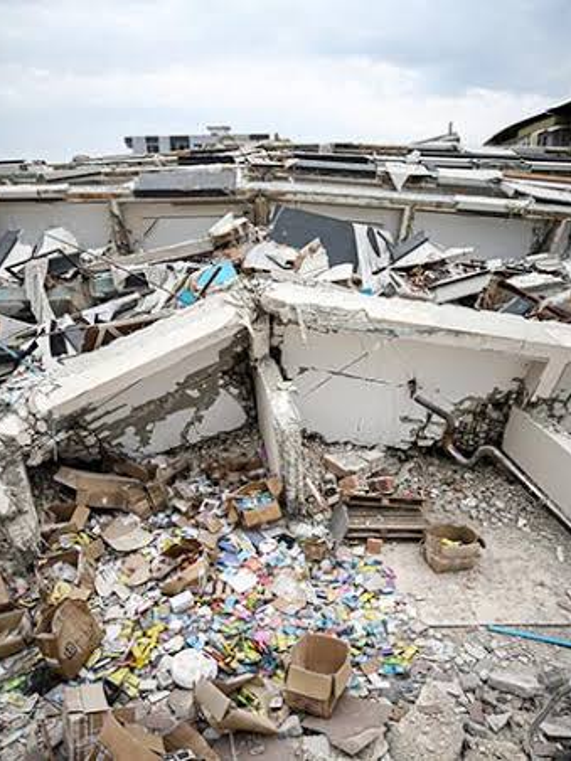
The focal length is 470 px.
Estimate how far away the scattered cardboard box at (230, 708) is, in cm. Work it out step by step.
Edge pixels: (193, 697), (271, 697)
True size ≈ 30.0 cm
Apparent size = 271 − 193 = 78 px
Distance = focal length × true size / apparent size = 470 × 30.0 / 78 = 180.8 cm
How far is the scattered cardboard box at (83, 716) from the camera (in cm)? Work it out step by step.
Edge pixels: (86, 682), (86, 760)
True size ≈ 30.2 cm
Apparent size = 760 − 682 = 78 px
Distance = focal length × true size / apparent size = 470 × 30.2 / 78 = 182.0 cm
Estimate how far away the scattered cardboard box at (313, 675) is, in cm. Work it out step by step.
Edge pixels: (317, 632), (317, 717)
True size ≈ 34.2 cm
Apparent size = 717 − 632 = 85 px
Distance = focal length × true size / apparent size = 470 × 34.2 / 85 = 189.1 cm
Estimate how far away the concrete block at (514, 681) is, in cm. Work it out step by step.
Edge pixels: (487, 673), (542, 690)
True size ≈ 25.2 cm
Apparent size = √((542 − 487)² + (690 − 673)²) = 58 px
Distance = focal length × true size / apparent size = 470 × 25.2 / 58 = 204.2 cm
